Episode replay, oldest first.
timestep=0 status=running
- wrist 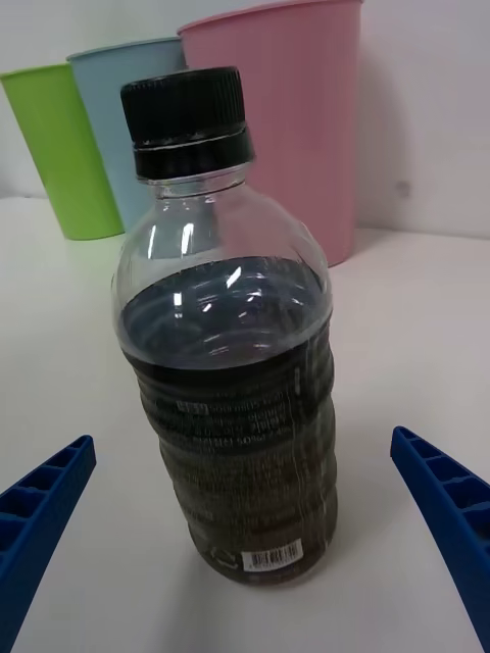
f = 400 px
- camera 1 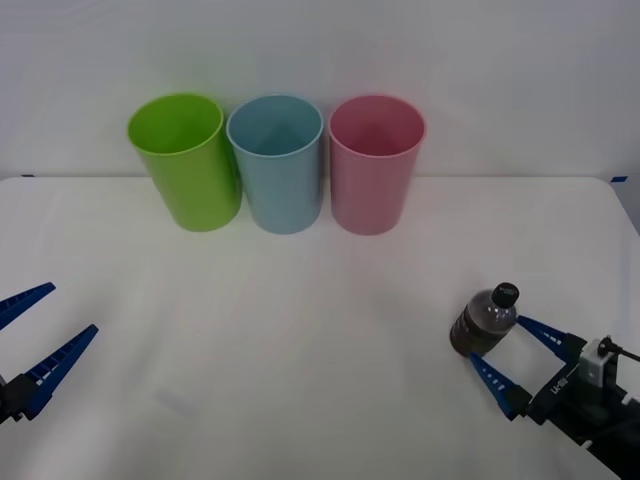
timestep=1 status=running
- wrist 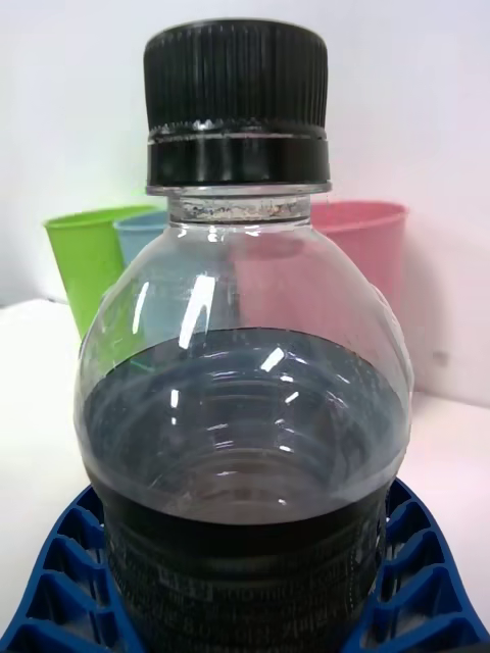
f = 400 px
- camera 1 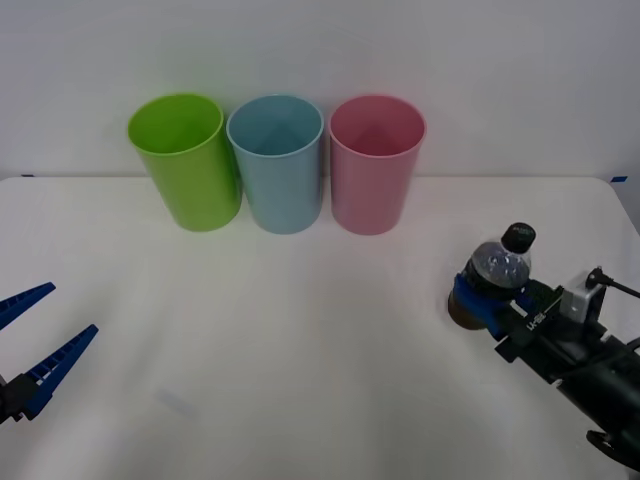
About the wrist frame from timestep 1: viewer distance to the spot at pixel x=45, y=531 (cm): 33.9
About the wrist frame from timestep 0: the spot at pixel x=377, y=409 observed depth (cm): 24.0
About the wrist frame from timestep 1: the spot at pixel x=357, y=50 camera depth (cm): 38.2
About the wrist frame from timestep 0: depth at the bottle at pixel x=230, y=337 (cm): 10.3
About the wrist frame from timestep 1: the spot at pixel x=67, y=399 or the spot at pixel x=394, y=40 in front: spot at pixel x=394, y=40
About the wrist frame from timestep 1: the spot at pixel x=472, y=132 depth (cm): 35.4
